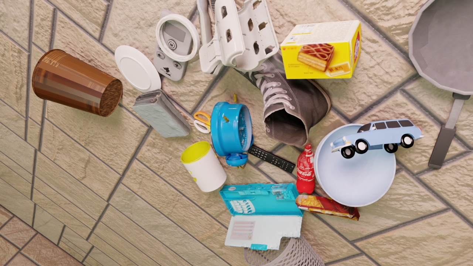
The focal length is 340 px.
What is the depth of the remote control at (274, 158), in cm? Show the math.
Opposite edges: (249, 147), (293, 169)
Physical span across the line of sight ≈ 11.6 cm
Span in pixels = √((293 - 249)² + (169 - 147)²) = 49 px
Distance from the camera = focal length × physical span / span in pixels = 340 × 11.6 / 49 = 80.5 cm
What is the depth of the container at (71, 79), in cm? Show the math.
Opposite edges: (35, 65), (117, 106)
Physical span across the line of sight ≈ 22.7 cm
Span in pixels = √((117 - 35)² + (106 - 65)²) = 92 px
Distance from the camera = focal length × physical span / span in pixels = 340 × 22.7 / 92 = 83.9 cm
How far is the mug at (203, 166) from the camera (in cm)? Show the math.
Opposite edges: (191, 145), (217, 189)
Physical span across the line of sight ≈ 13.1 cm
Span in pixels = √((217 - 191)² + (189 - 145)²) = 51 px
Distance from the camera = focal length × physical span / span in pixels = 340 × 13.1 / 51 = 87.3 cm
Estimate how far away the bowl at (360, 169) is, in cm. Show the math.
Opposite edges: (354, 123), (355, 207)
Physical span across the line of sight ≈ 15.8 cm
Span in pixels = √((355 - 354)² + (207 - 123)²) = 84 px
Distance from the camera = focal length × physical span / span in pixels = 340 × 15.8 / 84 = 64.0 cm
